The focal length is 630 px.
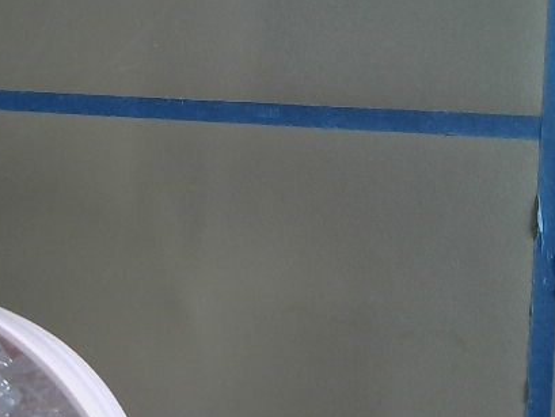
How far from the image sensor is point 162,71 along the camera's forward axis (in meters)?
0.291

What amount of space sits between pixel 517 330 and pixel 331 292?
0.078 m

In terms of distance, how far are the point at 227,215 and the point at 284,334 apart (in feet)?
0.193

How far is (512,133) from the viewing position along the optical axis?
0.279m

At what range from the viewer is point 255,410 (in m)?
0.280

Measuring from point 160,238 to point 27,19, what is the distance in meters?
0.127

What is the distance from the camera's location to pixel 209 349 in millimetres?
283

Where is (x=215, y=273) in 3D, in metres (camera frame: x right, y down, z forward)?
(-0.028, 0.030, 0.285)

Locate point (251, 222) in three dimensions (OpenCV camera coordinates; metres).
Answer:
(-0.012, 0.006, 0.285)

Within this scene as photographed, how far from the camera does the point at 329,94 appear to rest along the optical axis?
0.285 m

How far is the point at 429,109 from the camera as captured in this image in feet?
0.924

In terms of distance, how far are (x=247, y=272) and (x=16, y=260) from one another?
111mm

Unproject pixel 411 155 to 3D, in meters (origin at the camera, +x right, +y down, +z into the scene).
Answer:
(0.059, -0.023, 0.281)

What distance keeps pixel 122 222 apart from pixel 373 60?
136 mm

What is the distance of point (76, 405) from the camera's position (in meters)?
0.189

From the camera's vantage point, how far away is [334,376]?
27.9 cm

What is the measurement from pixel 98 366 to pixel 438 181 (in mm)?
175

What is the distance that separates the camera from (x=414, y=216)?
0.918 ft
